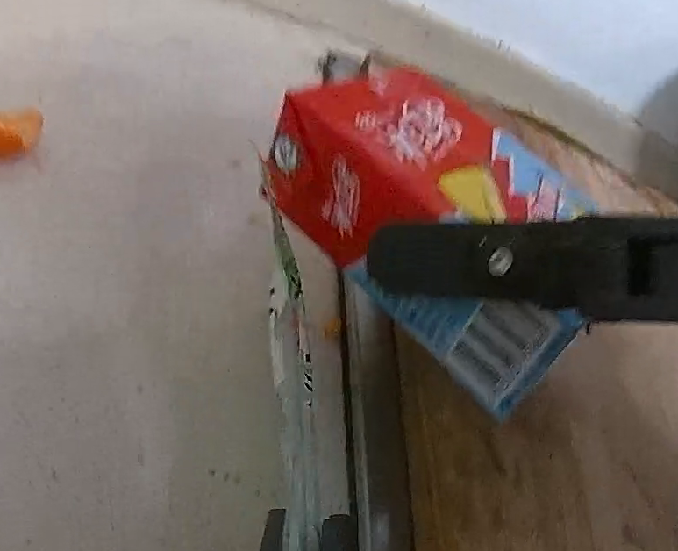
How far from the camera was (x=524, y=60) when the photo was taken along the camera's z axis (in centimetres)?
47.4

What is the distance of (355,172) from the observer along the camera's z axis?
176 millimetres

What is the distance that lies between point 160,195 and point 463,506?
16.7 centimetres

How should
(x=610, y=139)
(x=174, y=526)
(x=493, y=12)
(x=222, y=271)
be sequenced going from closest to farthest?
(x=174, y=526) → (x=222, y=271) → (x=493, y=12) → (x=610, y=139)

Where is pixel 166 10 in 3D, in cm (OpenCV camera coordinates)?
(-10.5, -17.0, 37.8)

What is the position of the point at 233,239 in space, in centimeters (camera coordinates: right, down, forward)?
(-4.2, -1.5, 25.8)

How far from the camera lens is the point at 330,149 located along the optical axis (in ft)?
0.587

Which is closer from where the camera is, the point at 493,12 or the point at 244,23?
the point at 244,23

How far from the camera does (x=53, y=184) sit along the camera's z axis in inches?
9.34

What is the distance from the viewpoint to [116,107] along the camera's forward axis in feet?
0.946

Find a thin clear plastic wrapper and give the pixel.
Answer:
(296, 382)

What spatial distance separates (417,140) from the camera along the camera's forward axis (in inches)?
7.37

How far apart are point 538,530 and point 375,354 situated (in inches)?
3.43

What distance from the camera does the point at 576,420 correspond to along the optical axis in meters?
0.236

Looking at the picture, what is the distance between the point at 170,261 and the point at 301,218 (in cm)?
6.9

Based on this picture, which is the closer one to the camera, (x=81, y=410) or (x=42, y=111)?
(x=81, y=410)

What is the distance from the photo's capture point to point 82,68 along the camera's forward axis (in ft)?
0.985

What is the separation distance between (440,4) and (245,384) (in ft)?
1.155

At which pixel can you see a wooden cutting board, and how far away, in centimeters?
(612, 487), 22.0 centimeters
